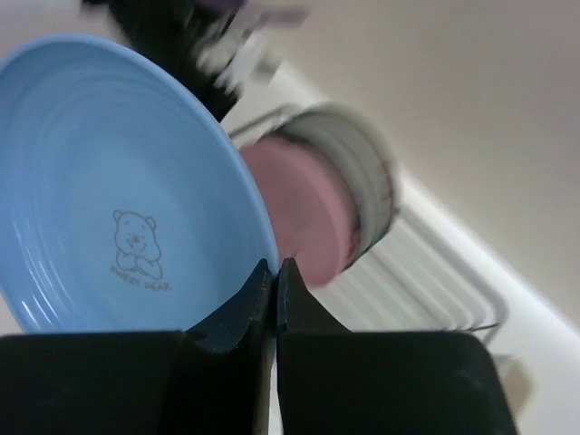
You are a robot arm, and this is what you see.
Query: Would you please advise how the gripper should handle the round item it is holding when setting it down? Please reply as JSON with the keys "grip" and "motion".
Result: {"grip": "Hold the rim firmly but without squeezing too hard", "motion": "Lower it slowly, keep it clear of nearby items, and release only once it is supported"}
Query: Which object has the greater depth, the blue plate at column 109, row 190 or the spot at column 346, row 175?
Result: the spot at column 346, row 175
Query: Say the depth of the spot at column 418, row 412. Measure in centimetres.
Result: roughly 3 centimeters
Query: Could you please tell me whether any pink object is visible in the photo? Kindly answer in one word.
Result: Yes
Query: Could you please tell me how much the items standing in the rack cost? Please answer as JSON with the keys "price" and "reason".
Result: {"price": null, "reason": "I can't tell the price from the photo, as no price is shown"}
